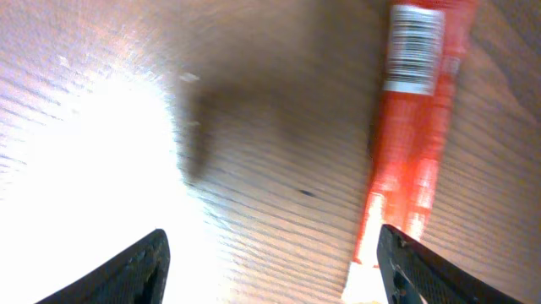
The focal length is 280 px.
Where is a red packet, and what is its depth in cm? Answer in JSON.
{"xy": [431, 22], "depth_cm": 10.8}
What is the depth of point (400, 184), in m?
0.125
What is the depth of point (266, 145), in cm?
11.6
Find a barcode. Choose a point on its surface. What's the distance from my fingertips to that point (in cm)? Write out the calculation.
Where the fingertips would meet: pixel (267, 251), depth: about 9.5 cm
Barcode: pixel (416, 39), depth: about 11.0 cm
Forward = object depth - fingertip depth = 11.0 - 9.5 = 1.5 cm
Right of the fingertips: about 6.0 cm
Down from the fingertips: about -8.0 cm
Distance = sqrt(forward^2 + right^2 + down^2) = sqrt(1.5^2 + 6.0^2 + (-8.0)^2) = 10.1 cm
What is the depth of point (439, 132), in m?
0.122
